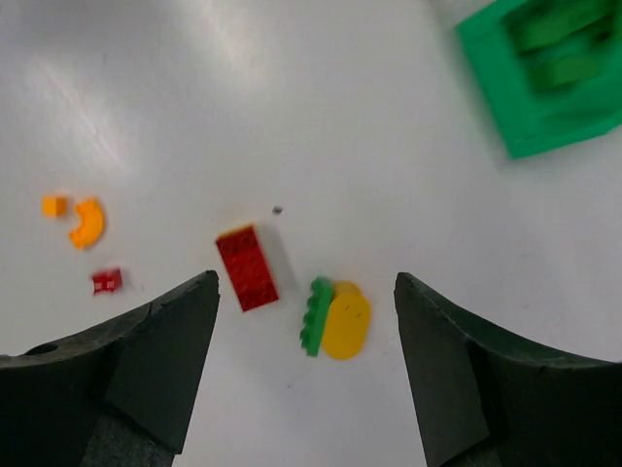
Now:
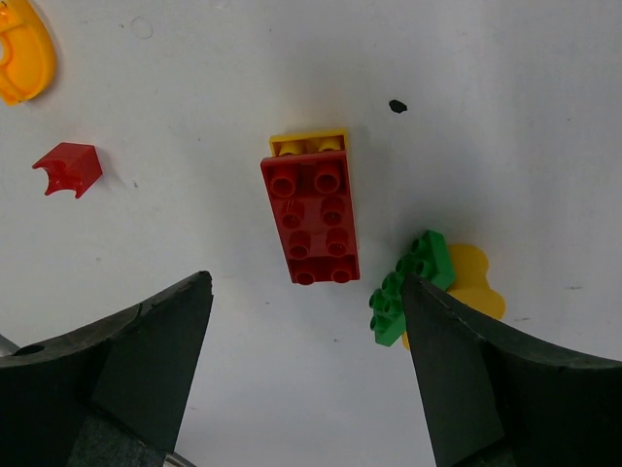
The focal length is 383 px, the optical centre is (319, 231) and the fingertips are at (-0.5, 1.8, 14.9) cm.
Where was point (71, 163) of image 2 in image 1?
[109, 273]
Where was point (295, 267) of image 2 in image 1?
[242, 297]
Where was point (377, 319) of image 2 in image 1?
[304, 332]
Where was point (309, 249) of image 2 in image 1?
[247, 285]
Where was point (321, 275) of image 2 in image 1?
[257, 301]
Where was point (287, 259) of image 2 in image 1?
[237, 294]
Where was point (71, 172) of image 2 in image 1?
[109, 279]
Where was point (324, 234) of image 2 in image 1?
[253, 274]
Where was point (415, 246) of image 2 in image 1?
[314, 287]
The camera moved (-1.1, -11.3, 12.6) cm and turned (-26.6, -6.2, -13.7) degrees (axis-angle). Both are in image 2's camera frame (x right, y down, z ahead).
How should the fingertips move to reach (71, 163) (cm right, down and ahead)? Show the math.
Match in image 1: (109, 273)
Lens distortion: small
With the camera's turn undone = (109, 273) rotated by (26.6, 6.2, 13.7) degrees = (162, 43)
Disparity in y = 43 - 163 = -120 px
Pixels from centre = 43 - 231 = -188 px
Depth = (focal length × move down - pixels from centre × move ahead) / disparity = (383 × (-11.3) - (-188) × 12.6) / (-120) = (-4327.9 - (-2368.8)) / (-120) = -1959.1 / (-120) = 16.3 cm
Right of the camera = (x - centre x) × depth / focal length = (71 - 319) × 16.3 / 383 = -10.6 cm
Down from the camera = (y - centre y) × depth / focal length = (163 - 231) × 16.3 / 383 = -2.9 cm
Offset = (right, down, depth) - fingertips = (-10.6, -2.9, 16.3) - (-0.5, 1.8, 14.9) = (-10.1, -4.7, 1.4) cm
Between the fingers? no
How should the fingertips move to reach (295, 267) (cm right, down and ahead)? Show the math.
Match in image 1: (242, 297)
Lens distortion: small
With the camera's turn undone = (242, 297) rotated by (26.6, 6.2, 13.7) degrees = (291, 101)
Disparity in y = 101 - 267 = -166 px
Pixels from centre = 101 - 231 = -130 px
Depth = (focal length × move down - pixels from centre × move ahead) / disparity = (383 × (-11.3) - (-130) × 12.6) / (-166) = (-4327.9 - (-1638)) / (-166) = -2689.9 / (-166) = 16.2 cm
Right of the camera = (x - centre x) × depth / focal length = (295 - 319) × 16.2 / 383 = -1.0 cm
Down from the camera = (y - centre y) × depth / focal length = (267 - 231) × 16.2 / 383 = 1.5 cm
Offset = (right, down, depth) - fingertips = (-1.0, 1.5, 16.2) - (-0.5, 1.8, 14.9) = (-0.5, -0.3, 1.3) cm
Between the fingers? maybe
